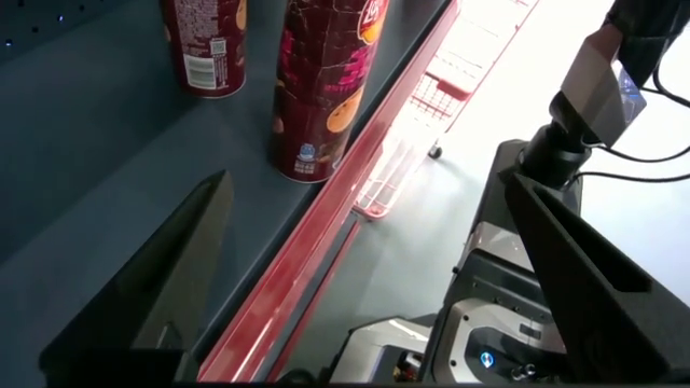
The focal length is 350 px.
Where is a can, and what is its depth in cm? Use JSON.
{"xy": [331, 31], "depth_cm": 19.8}
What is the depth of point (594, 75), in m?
0.419
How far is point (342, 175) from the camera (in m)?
0.338
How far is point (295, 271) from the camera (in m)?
0.296
